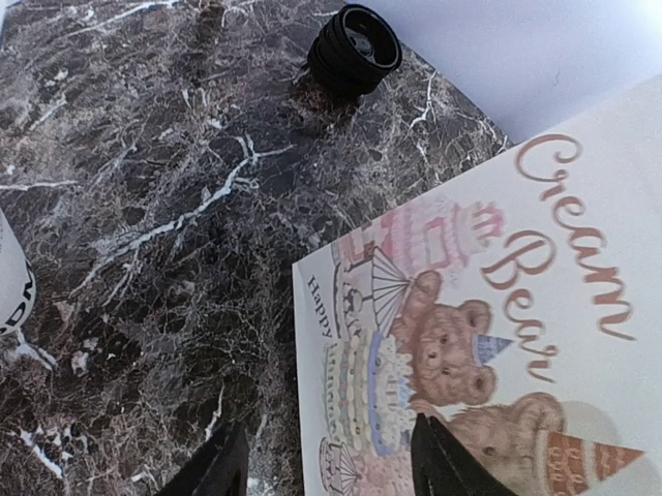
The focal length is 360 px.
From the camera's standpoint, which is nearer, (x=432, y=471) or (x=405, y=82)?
(x=432, y=471)

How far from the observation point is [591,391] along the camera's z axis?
3.38 inches

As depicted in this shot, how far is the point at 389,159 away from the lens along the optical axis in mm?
374

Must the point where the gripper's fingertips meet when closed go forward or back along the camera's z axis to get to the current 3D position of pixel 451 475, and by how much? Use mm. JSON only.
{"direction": "back", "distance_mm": 30}

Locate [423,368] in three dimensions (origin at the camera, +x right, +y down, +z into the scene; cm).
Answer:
(4.5, 5.3, 14.8)

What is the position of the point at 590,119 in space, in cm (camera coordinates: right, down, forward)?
(10.4, -5.0, 10.4)

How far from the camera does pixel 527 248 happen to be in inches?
4.75

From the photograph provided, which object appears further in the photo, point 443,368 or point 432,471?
point 443,368

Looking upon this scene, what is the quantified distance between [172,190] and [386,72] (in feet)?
0.803

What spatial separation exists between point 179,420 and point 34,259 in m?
0.149

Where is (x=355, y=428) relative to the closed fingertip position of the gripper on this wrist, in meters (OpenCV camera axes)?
(0.016, 0.044, 0.084)

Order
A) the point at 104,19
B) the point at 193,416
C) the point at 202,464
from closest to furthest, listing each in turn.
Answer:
1. the point at 202,464
2. the point at 193,416
3. the point at 104,19

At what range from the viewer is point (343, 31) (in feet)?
1.008

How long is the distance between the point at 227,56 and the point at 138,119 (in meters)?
0.131

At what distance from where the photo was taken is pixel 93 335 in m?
0.194

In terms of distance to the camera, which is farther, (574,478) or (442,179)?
(442,179)

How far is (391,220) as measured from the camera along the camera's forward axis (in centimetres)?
19.1

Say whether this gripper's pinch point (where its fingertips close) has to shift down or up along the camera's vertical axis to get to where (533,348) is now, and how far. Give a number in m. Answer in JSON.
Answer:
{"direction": "up", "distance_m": 0.018}

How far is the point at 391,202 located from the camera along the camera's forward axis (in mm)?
350

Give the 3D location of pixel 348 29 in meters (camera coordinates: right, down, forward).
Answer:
(0.028, -0.243, 0.340)

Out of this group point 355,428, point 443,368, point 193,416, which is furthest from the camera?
point 193,416

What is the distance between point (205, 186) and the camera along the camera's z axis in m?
0.269

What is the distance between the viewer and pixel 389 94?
0.427 m

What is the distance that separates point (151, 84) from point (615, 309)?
0.364 metres

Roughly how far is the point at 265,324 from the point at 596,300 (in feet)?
0.684

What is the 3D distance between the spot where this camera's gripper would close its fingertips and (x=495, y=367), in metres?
0.071
